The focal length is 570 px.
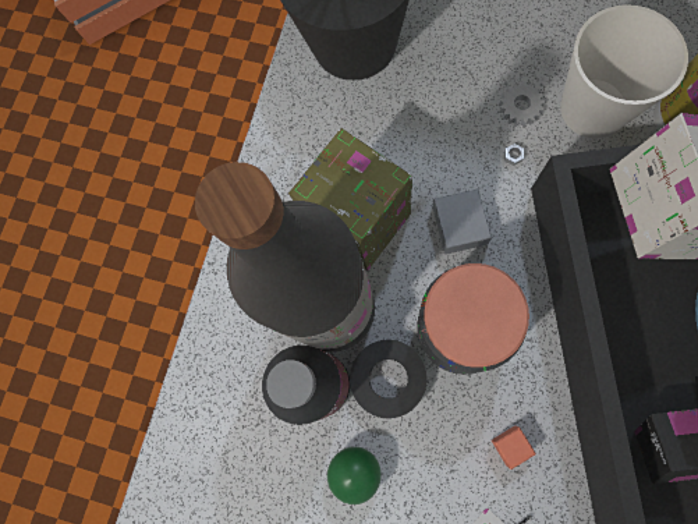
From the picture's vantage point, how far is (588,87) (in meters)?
0.437

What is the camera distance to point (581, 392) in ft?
1.454

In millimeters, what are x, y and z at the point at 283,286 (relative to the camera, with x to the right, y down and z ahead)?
(-32, 12, 283)

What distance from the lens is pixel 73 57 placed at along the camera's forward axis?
148.9 centimetres

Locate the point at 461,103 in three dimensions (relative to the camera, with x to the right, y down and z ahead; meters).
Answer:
(0.107, -0.150, 0.538)

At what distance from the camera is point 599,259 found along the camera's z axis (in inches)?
19.38

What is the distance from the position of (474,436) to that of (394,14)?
1.145ft

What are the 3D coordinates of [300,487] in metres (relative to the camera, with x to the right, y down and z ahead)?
(-0.040, 0.185, 0.479)

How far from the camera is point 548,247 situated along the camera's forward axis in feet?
1.586

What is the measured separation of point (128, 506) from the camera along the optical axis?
1.604 feet

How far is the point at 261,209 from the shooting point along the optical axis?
21.4 centimetres

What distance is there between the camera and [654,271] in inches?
19.13

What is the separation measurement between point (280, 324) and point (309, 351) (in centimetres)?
9.8

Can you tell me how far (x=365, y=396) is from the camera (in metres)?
0.471
